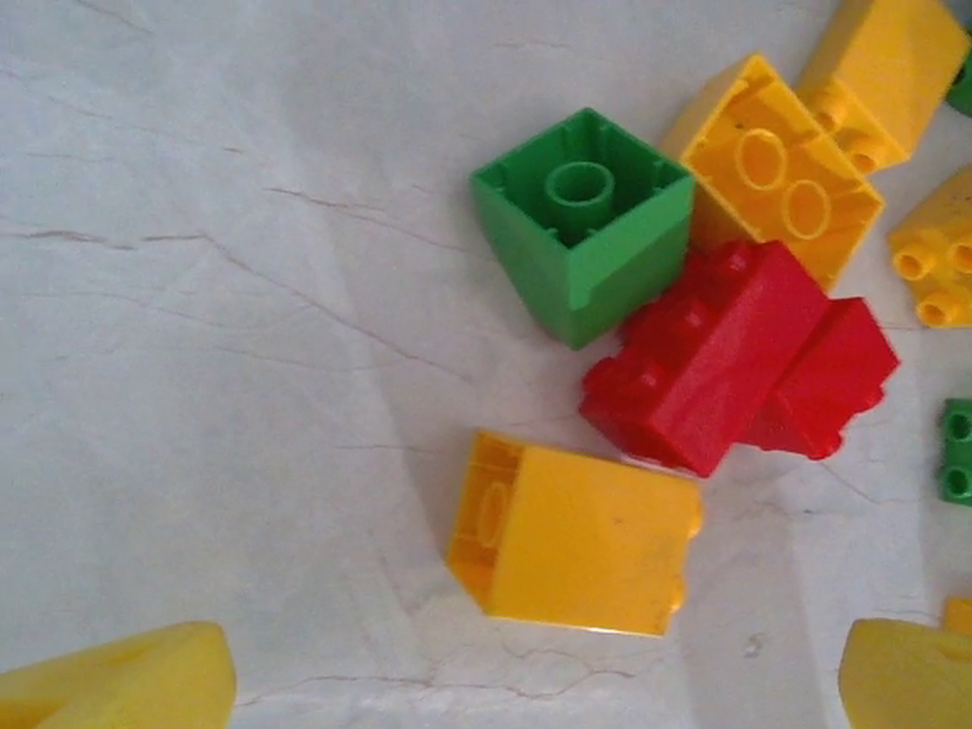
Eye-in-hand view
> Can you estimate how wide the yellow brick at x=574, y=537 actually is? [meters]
It measures about 0.03 m.
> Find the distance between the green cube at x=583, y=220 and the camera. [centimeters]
Looks like 13 cm.
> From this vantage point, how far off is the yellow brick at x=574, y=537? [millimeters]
Close to 120 mm.
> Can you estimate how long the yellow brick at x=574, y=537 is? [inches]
Maybe 2 in.
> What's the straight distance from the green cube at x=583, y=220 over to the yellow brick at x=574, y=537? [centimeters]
Just about 6 cm.
